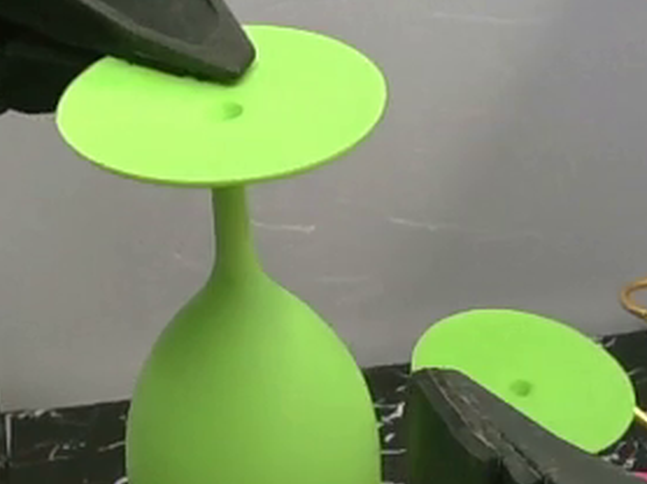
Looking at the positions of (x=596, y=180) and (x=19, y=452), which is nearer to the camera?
(x=19, y=452)

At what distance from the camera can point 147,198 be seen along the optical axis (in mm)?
753

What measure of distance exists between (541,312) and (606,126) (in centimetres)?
20.3

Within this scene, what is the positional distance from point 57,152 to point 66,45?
49.4 centimetres

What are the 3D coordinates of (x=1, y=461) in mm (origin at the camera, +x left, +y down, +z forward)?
(263, 179, 721)

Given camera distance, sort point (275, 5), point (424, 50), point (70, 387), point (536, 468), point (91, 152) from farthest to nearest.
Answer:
point (70, 387), point (424, 50), point (275, 5), point (91, 152), point (536, 468)

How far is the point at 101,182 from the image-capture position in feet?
2.41

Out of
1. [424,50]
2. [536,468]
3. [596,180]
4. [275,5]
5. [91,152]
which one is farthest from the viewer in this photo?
[596,180]

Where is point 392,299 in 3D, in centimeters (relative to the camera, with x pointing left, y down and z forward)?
(-6.4, 5.5, 88.4)

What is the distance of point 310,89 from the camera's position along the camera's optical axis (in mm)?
211

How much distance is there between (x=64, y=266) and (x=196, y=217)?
0.12 meters

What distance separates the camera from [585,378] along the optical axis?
322 mm

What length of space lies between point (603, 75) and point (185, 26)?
0.67 m

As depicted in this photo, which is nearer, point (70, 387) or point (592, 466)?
point (592, 466)

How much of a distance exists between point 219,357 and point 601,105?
679 mm

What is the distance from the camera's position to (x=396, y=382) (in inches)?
33.87

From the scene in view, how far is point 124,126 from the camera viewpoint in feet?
0.66

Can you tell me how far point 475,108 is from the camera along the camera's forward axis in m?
0.80

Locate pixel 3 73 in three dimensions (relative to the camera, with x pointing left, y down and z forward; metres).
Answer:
(0.089, -0.047, 0.250)

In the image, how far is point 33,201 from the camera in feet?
2.38

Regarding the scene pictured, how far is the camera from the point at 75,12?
0.23 m

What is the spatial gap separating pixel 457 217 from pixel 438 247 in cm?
3.4

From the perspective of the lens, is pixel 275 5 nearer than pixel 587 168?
Yes
